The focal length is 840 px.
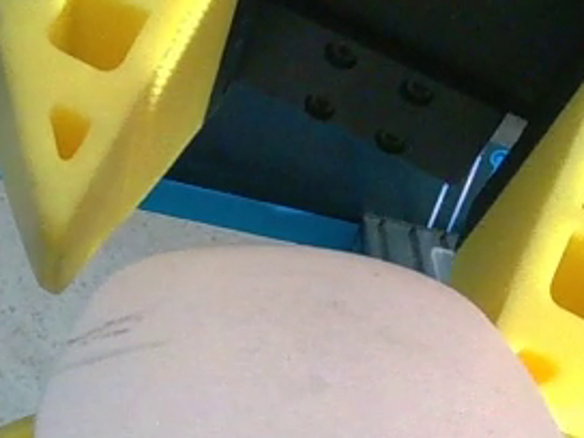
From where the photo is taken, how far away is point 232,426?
6.1 centimetres

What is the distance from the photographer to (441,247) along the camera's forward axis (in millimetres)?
744

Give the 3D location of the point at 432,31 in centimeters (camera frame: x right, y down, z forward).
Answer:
(2.5, -3.4, 14.9)

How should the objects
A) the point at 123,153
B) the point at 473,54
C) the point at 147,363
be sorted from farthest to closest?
the point at 473,54, the point at 123,153, the point at 147,363

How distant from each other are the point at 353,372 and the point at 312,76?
10.1 centimetres

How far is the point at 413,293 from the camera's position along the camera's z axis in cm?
8.7

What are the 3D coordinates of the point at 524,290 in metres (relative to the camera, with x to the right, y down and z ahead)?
(0.027, 0.008, 0.098)

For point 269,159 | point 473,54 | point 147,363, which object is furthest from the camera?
point 269,159

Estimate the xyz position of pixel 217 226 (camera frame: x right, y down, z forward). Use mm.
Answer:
(-63, 6, 715)

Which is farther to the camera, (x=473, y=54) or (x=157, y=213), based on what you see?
(x=157, y=213)

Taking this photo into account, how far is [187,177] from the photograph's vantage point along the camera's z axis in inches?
29.29

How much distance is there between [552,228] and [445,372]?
0.114ft

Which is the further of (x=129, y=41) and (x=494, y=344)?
(x=129, y=41)

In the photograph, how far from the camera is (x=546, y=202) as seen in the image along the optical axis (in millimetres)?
102

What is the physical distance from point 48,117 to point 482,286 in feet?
0.20

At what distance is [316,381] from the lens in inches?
2.73

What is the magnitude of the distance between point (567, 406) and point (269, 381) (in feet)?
0.14

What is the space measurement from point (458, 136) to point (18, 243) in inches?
19.93

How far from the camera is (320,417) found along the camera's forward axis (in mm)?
64

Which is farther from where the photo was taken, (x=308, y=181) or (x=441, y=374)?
(x=308, y=181)

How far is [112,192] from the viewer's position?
10.9 cm

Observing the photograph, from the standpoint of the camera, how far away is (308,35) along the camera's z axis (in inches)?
6.15
